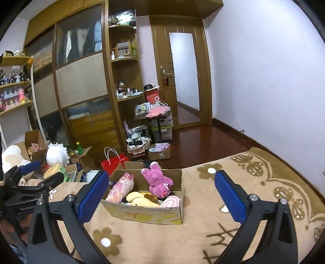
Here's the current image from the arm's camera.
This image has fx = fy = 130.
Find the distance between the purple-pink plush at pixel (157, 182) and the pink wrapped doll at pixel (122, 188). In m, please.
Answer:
0.115 m
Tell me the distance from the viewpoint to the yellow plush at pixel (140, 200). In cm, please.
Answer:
31.5 cm
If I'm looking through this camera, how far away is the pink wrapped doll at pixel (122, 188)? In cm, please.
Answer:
35.1 cm
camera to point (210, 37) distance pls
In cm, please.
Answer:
148.0 cm
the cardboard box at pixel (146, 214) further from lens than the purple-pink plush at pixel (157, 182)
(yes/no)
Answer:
No
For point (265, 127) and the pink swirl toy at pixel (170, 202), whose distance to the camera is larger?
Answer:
Point (265, 127)
